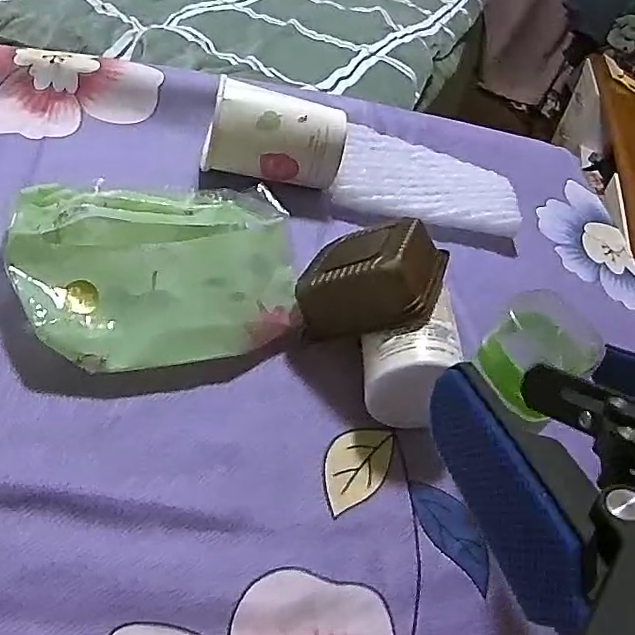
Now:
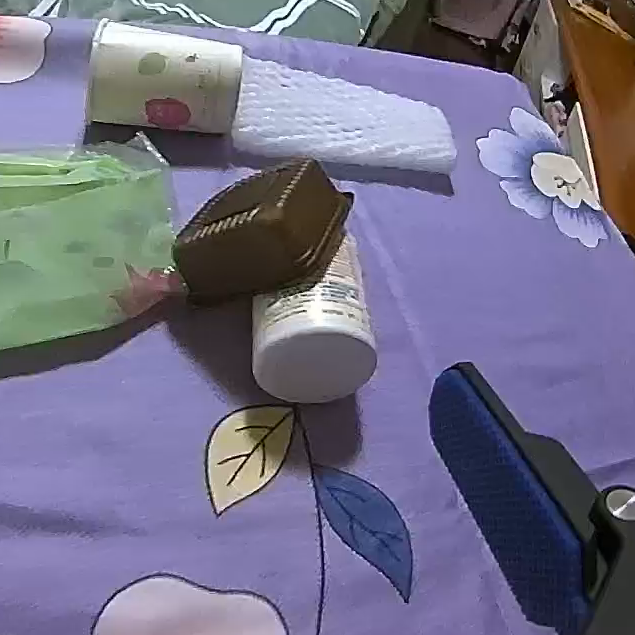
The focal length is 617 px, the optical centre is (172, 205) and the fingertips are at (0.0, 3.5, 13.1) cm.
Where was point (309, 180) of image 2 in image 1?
[417, 237]
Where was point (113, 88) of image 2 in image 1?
[232, 140]
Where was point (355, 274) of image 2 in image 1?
[451, 319]
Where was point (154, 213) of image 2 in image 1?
[277, 257]
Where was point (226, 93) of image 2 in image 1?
[331, 153]
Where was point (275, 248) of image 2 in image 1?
[392, 294]
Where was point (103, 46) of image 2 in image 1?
[226, 101]
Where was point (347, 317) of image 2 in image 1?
[448, 354]
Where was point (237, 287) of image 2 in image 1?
[349, 326]
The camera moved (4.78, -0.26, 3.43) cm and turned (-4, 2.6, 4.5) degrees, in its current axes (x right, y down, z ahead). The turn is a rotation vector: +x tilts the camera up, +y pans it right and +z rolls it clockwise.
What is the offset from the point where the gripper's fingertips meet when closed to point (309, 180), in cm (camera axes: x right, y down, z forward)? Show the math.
In image 1: (417, 237)
Lens distortion: too large to triangulate
Depth: about 24.8 cm
Right of the camera = (x - centre x) * depth / focal length = (309 - 172) * 24.8 / 617 = 5.5 cm
Down from the camera = (y - centre y) * depth / focal length = (180 - 205) * 24.8 / 617 = -1.0 cm
Offset = (right, down, depth) - fingertips = (5.5, -1.0, 24.8) - (0.0, 3.5, 13.1) = (5.5, -4.5, 11.7) cm
Between the fingers? no
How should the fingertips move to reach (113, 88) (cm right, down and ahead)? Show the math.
In image 1: (232, 140)
Lens distortion: small
Corrected for the turn = (232, 140) rotated by (4, -2.6, -4.5) degrees = (197, 93)
Parallax in x = 197 - 113 = 84 px
Pixels from centre = 197 - 172 = 25 px
Depth = (focal length * move right - pixels from centre * move ahead) / parallax = (617 * 4.78 - 25 * 3.43) / 84 = (2949.26 - 85.75) / 84 = 2863.51 / 84 = 34.1 cm
Right of the camera: about -3.3 cm
Down from the camera: about -6.6 cm
Offset = (right, down, depth) - fingertips = (-3.3, -6.6, 34.1) - (0.0, 3.5, 13.1) = (-3.3, -10.1, 21.0) cm
Between the fingers? no
